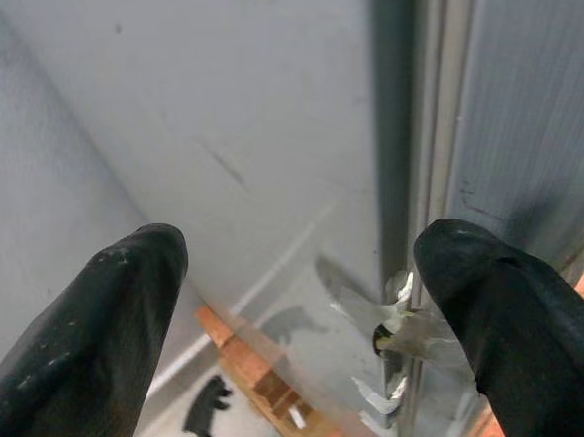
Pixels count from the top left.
The point at x=367, y=56 and the point at x=123, y=436: distance? (Unit: inches) Digits only.
4
Out of the point at x=517, y=393 and the point at x=8, y=265, which one is the farther away?
point at x=8, y=265
Which sits further from the lens, the point at x=123, y=436 or the point at x=573, y=167?
point at x=573, y=167
How much distance separates the camera from the point at x=367, y=56? (Unit: inches) Digits only.
3
Give an estimate of the distance between the point at x=374, y=384 and the point at x=573, y=167. (Unit: inches) Digits only.
8
I need to know: is the point at x=374, y=384 over 6 in from the camera? Answer yes or no.
yes
distance from camera to the point at x=320, y=136? (Unit: inches) Digits only.
5
